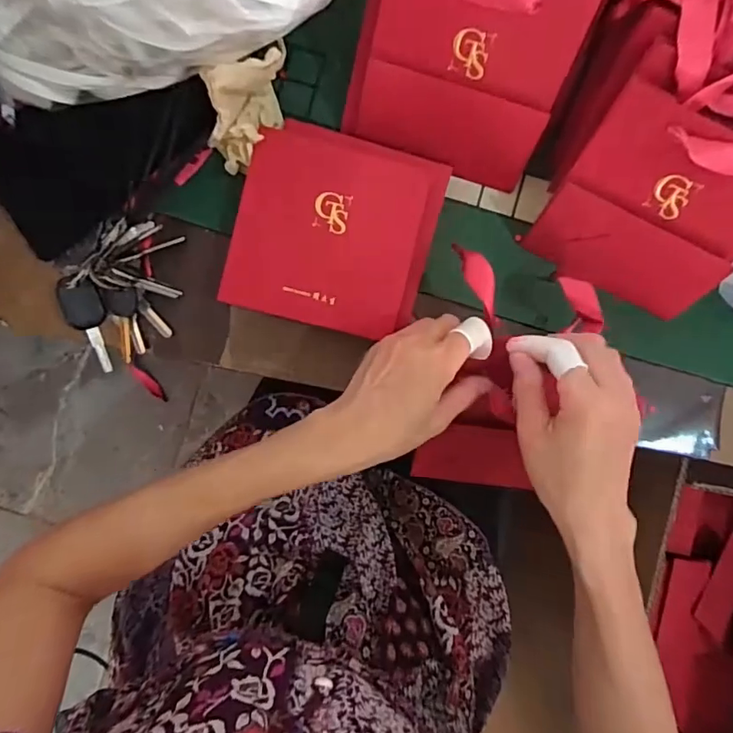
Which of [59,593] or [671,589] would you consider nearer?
[59,593]

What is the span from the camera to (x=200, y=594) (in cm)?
46.4

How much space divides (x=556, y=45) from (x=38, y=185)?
1.628 feet

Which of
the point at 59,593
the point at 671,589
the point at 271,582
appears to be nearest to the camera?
the point at 59,593

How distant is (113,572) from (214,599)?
0.15 m

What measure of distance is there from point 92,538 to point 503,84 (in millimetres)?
421

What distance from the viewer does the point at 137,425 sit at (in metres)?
0.91

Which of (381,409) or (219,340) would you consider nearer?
(381,409)

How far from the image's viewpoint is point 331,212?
1.339 feet

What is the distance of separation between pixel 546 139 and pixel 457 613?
443mm

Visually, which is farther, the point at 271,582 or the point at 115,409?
the point at 115,409

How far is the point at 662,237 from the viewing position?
0.39 metres

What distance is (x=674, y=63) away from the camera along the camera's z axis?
332mm

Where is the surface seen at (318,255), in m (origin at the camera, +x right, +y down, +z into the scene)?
(-0.038, -0.087, 0.410)

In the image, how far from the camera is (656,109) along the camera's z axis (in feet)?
1.14

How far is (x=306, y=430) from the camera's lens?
1.148 feet

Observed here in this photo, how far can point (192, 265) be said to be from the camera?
43.5 centimetres

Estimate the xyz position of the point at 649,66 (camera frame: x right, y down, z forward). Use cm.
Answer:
(18.2, -19.3, 34.0)

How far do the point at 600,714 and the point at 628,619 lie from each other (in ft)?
0.26

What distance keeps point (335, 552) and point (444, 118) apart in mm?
397

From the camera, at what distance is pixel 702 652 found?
2.334 feet

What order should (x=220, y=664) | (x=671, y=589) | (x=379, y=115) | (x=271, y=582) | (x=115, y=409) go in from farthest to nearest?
(x=115, y=409) → (x=671, y=589) → (x=271, y=582) → (x=379, y=115) → (x=220, y=664)

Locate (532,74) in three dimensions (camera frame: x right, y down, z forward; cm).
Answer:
(11.8, -20.9, 37.8)
